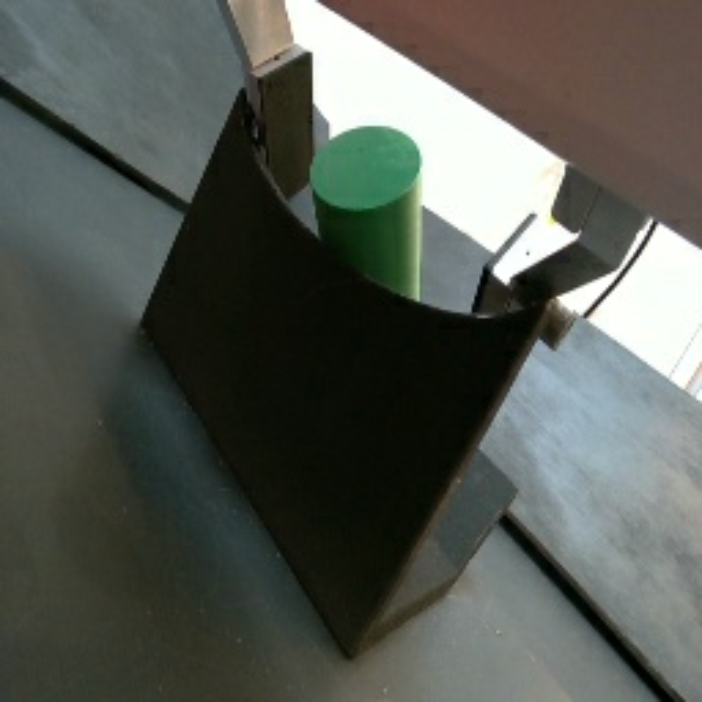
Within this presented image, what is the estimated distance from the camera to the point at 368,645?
106 mm

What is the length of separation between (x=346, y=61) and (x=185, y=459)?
0.726 metres

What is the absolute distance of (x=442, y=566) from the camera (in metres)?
0.157

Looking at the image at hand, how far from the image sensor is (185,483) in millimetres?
108

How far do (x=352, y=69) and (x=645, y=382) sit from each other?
570mm

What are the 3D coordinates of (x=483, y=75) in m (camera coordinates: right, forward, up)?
(0.023, 0.069, 0.034)

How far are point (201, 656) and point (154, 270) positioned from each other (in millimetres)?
172

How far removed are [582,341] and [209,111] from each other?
1.272 ft

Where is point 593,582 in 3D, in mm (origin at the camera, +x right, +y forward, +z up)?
(158, 268, -108)

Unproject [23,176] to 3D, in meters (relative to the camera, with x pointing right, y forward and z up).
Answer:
(-0.144, 0.192, 0.060)

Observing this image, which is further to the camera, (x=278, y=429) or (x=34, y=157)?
(x=34, y=157)

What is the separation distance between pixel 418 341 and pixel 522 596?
0.536 feet

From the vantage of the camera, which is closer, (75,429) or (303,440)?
(75,429)

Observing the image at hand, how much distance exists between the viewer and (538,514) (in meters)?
0.293

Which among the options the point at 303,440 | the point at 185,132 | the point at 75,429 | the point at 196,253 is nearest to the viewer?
the point at 75,429

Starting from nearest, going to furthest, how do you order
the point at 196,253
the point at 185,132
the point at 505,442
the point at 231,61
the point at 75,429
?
the point at 75,429 → the point at 196,253 → the point at 505,442 → the point at 185,132 → the point at 231,61

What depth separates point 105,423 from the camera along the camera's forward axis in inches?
4.14

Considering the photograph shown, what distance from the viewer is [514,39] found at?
2.52 inches

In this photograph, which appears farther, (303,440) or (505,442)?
(505,442)

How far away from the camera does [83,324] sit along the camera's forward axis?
13.3 centimetres

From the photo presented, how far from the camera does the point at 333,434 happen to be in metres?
0.112

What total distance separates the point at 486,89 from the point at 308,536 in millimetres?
86

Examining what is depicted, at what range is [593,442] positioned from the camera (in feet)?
1.071
